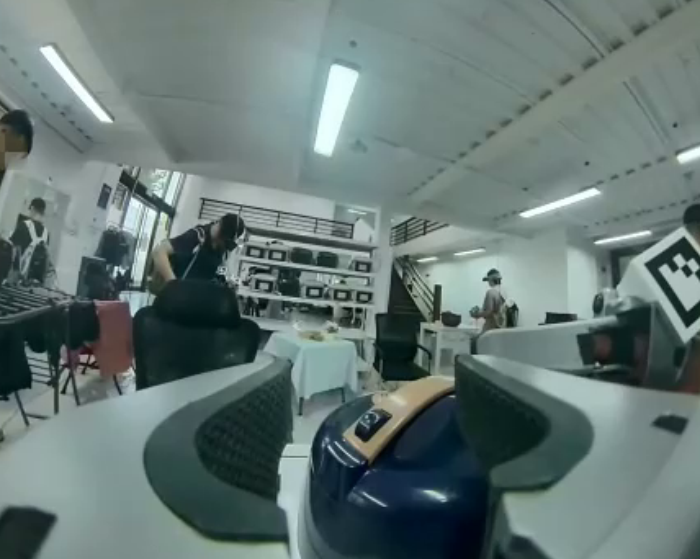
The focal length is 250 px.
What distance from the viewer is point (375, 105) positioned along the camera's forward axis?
6.278 feet

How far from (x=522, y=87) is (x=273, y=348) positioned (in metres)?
3.31

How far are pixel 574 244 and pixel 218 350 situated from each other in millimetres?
5737

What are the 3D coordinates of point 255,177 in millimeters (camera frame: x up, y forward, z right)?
(1495, 3415, -1446)

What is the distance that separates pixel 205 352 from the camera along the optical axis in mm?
936

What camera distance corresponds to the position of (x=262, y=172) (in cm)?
340.8

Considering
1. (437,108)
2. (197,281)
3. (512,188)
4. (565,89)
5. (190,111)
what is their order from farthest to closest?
(512,188) > (190,111) > (437,108) > (565,89) > (197,281)

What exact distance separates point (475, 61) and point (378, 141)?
1403 mm

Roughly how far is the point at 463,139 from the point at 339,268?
2247mm

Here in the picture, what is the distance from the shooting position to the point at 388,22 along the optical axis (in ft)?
3.47

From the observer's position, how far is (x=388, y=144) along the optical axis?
2.53 m

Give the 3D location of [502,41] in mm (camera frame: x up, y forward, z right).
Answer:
(1582, 990, 1007)

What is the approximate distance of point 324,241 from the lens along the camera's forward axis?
135.48 inches

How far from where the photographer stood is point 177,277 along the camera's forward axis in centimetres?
149.9

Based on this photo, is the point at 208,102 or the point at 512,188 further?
the point at 512,188

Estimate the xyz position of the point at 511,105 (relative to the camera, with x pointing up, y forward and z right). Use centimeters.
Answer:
(151.3, 155.5, 141.2)

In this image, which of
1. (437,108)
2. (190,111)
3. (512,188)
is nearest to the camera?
(437,108)

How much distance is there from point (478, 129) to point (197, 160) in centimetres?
381.4

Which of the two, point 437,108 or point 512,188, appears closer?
point 437,108

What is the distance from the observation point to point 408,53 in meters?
1.29

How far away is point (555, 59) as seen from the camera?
961 mm

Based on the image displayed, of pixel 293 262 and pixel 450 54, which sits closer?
pixel 450 54

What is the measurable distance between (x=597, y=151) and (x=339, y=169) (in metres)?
3.33
